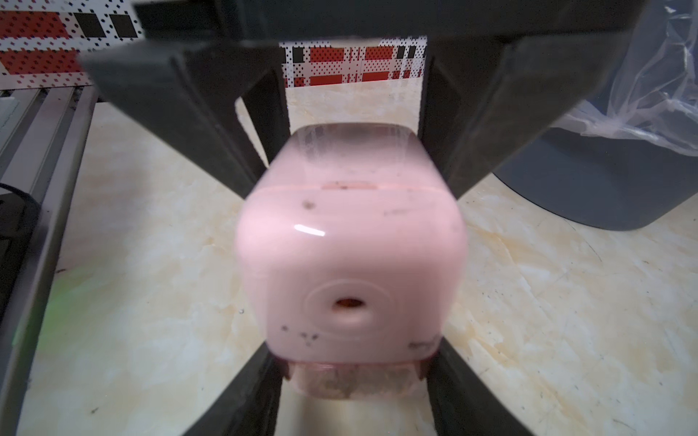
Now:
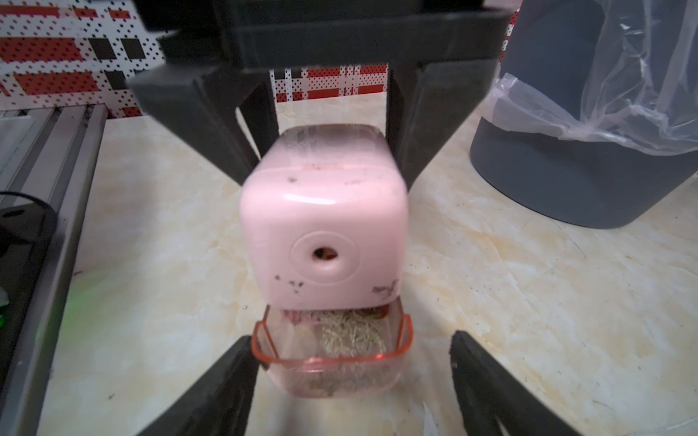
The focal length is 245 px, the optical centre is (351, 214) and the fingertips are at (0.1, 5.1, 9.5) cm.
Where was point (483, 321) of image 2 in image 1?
[495, 330]
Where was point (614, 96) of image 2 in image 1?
[649, 89]
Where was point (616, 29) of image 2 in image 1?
[659, 12]
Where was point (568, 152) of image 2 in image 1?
[587, 148]
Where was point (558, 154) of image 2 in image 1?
[576, 151]
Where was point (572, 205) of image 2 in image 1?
[589, 205]
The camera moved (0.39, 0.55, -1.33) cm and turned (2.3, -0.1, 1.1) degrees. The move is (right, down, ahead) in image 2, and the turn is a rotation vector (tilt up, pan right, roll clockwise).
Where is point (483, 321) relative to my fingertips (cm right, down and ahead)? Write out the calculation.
In image 1: (495, 330)
Lens distortion: small
Without the rotation = (495, 330) rotated by (-2.3, 0.1, -1.1) degrees = (501, 340)
Shift in y = 340 - 321 = 19 px
Pixels from centre = 340 - 214 = 126 px
Depth = (focal length * move down - pixels from centre * move ahead) / shift = (245 * 0.55 - 126 * (-1.33)) / 19 = (134.75 - (-167.58)) / 19 = 302.33 / 19 = 15.9 cm
Right of the camera: about 8.6 cm
Down from the camera: about 6.5 cm
Offset = (right, down, depth) - fingertips = (8.6, 6.5, 15.9) - (0.1, 5.1, 9.5) = (8.5, 1.4, 6.4) cm
Between the fingers? no
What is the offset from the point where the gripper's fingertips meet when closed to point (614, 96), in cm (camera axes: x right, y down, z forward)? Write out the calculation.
In image 1: (649, 89)
Lens distortion: small
Without the rotation = (649, 89) rotated by (-2.3, 0.1, -1.1) degrees = (642, 95)
Shift in x = 642 - 614 = 28 px
Pixels from centre = 642 - 351 = 291 px
Depth = (focal length * move right - pixels from centre * move ahead) / shift = (245 * 0.39 - 291 * (-1.33)) / 28 = (95.55 - (-387.03)) / 28 = 482.58 / 28 = 17.2 cm
Right of the camera: about 18.6 cm
Down from the camera: about -7.8 cm
Offset = (right, down, depth) - fingertips = (18.6, -7.8, 17.2) - (0.1, 5.1, 9.5) = (18.5, -12.9, 7.7) cm
Between the fingers? no
